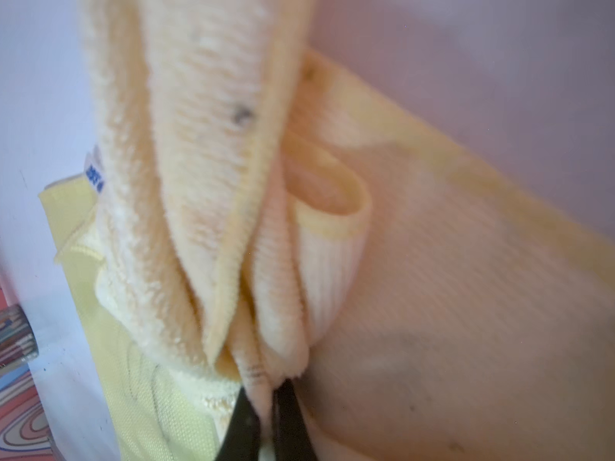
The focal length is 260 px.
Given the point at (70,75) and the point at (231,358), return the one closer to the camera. the point at (231,358)
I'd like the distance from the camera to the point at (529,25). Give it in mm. Estimated at 52 mm.
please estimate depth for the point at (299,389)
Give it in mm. Looks like 100 mm.
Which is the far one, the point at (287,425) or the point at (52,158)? The more distant is the point at (52,158).
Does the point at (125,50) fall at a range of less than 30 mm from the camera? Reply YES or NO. NO
